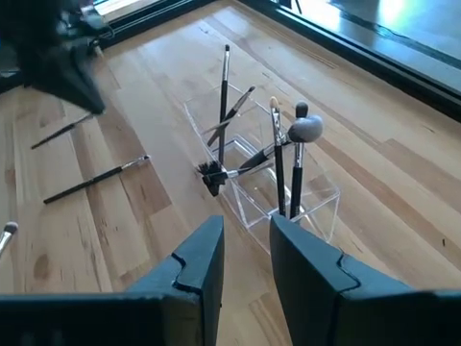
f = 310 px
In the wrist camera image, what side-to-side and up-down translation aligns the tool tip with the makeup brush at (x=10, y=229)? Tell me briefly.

I'd say 0.265 m left and 0.137 m down.

